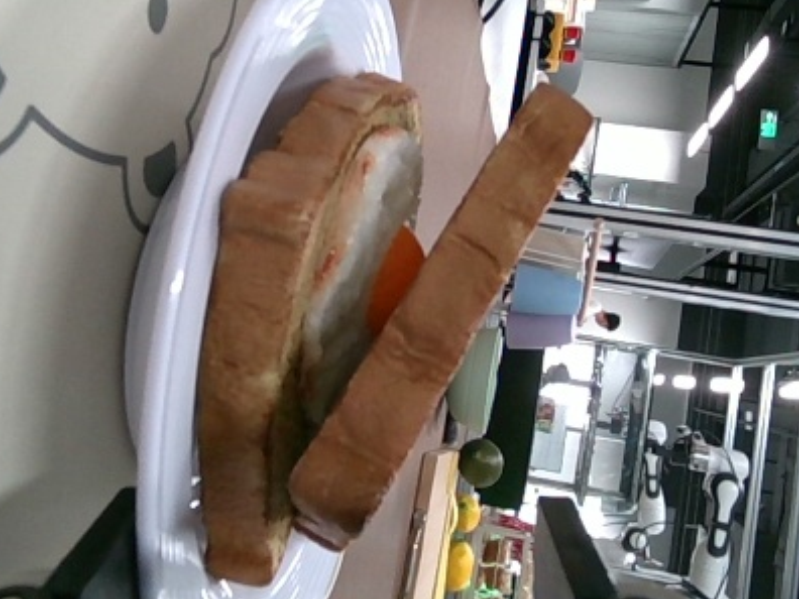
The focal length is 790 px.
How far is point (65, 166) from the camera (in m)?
0.16
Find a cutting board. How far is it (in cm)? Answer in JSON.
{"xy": [426, 535], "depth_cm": 88.8}
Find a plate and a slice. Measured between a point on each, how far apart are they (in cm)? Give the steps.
Plate: at (319, 23), depth ≈ 20.1 cm
Slice: at (346, 470), depth ≈ 16.7 cm
Difference across the image ≈ 10.6 cm
Depth difference = 20.1 − 16.7 = 3.4 cm
Distance = √(difference across the image² + depth difference²) = √(10.6² + 3.4²) = 11.1 cm
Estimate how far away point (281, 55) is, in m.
0.18
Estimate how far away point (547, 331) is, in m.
1.25
